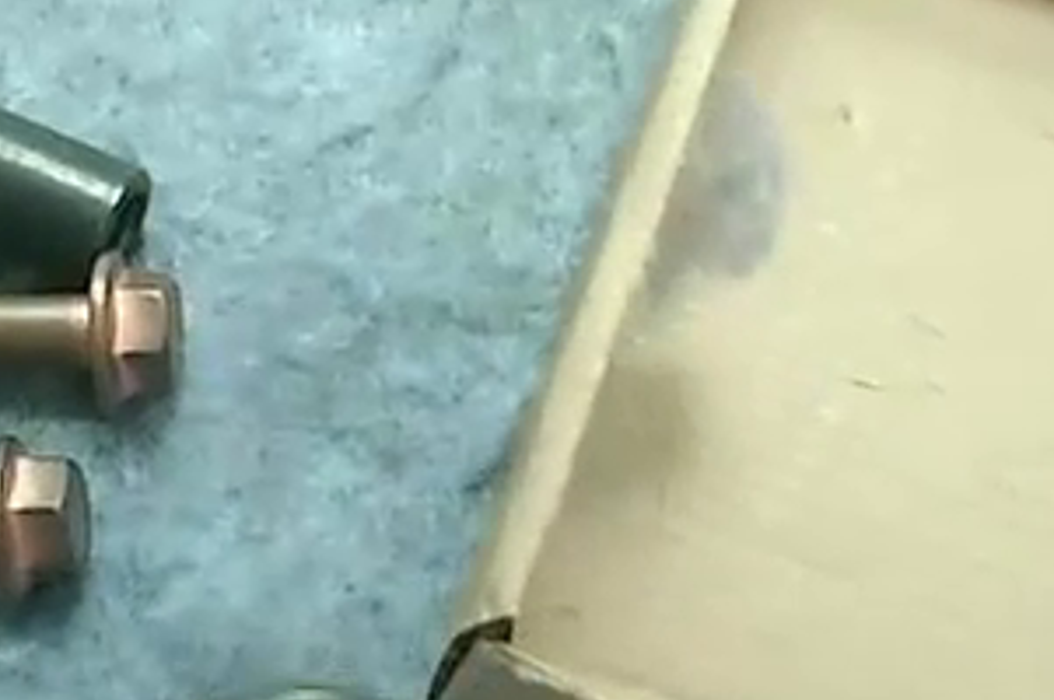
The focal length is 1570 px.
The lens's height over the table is 19.2 cm.
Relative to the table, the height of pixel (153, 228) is 0.0 cm.
